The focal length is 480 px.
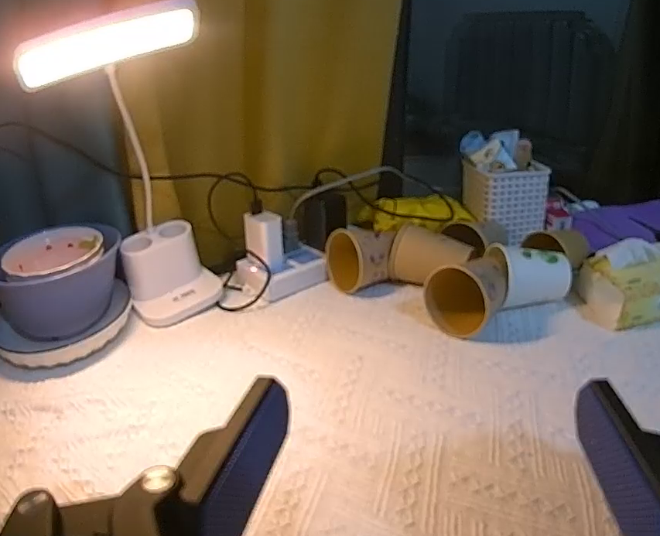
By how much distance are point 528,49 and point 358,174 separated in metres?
0.568

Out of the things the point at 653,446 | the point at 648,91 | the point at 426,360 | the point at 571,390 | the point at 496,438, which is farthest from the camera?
the point at 648,91

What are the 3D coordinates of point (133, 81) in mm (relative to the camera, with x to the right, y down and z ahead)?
(-213, -189, 439)

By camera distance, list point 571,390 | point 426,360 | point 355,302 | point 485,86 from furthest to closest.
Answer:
point 485,86 → point 355,302 → point 426,360 → point 571,390

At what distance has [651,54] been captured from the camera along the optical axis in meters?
0.906

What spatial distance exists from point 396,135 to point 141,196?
0.355 meters

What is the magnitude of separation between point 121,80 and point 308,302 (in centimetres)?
31.7

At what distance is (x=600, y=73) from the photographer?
0.930 metres

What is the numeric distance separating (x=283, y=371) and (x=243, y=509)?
33.1cm

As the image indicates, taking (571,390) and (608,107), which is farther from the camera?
(608,107)

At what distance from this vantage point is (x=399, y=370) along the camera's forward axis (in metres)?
0.410

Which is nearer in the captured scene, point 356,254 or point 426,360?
point 426,360

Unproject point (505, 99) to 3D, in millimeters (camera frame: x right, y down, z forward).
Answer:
(350, -351, 884)

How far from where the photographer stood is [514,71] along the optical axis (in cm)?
87.1

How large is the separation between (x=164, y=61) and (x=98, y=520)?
0.479 meters

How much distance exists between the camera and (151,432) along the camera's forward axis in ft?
1.119

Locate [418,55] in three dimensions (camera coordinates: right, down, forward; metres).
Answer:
(0.138, -0.365, 0.743)

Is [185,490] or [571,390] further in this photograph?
[571,390]

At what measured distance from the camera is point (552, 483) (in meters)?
0.274

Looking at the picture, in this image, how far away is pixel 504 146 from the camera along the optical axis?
602 mm

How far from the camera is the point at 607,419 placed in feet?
0.286

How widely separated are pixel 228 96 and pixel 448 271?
31.9 cm

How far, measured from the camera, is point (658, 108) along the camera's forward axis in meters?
0.940
